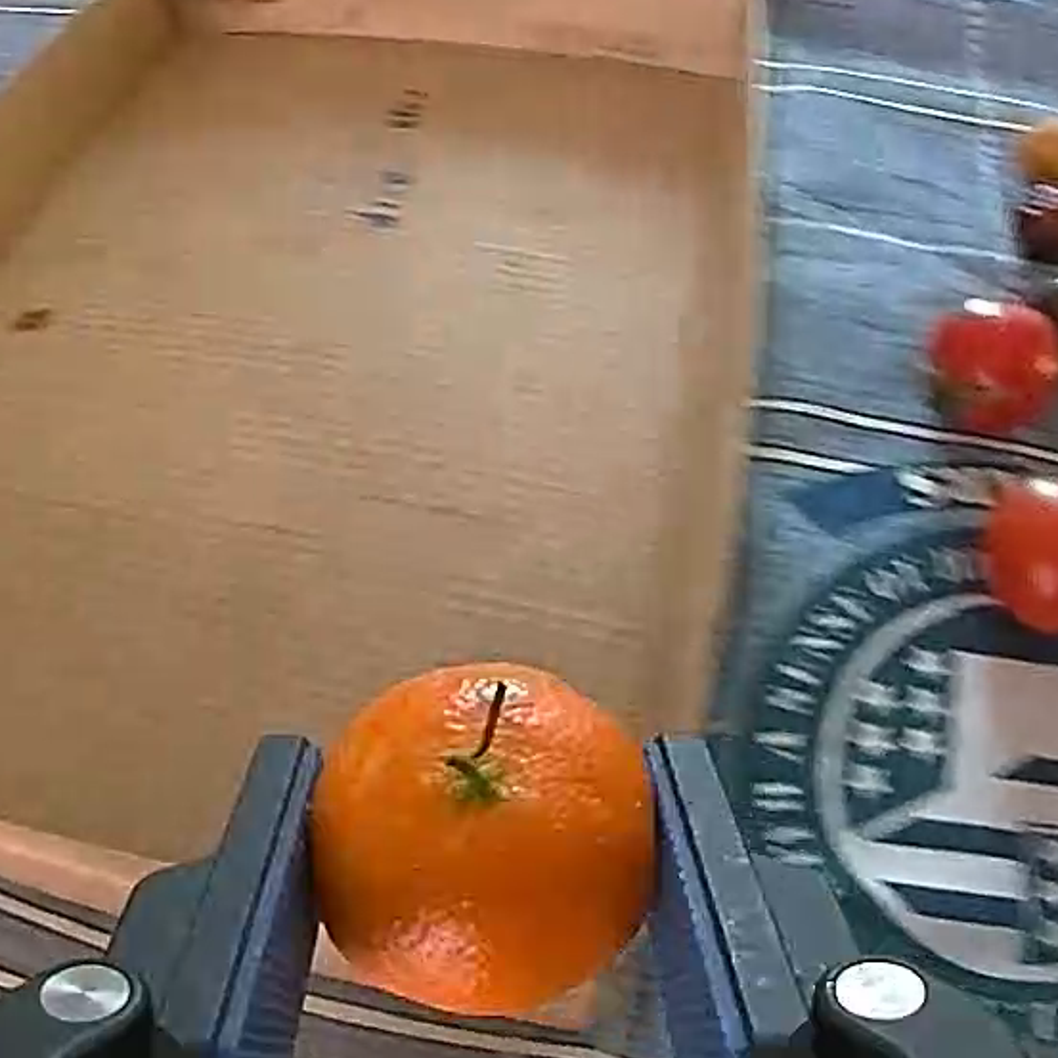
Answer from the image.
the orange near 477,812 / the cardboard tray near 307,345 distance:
198 mm
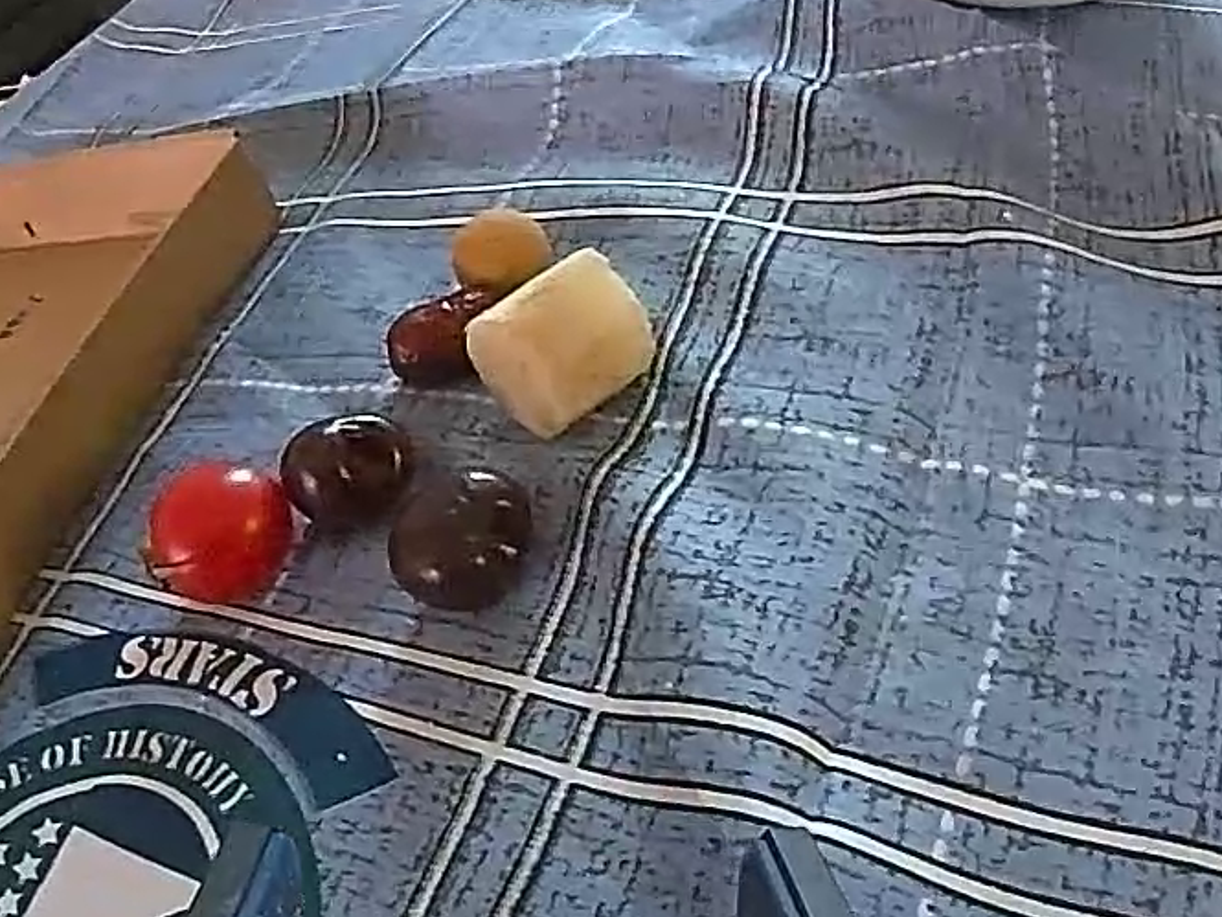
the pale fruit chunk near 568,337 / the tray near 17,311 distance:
244 mm
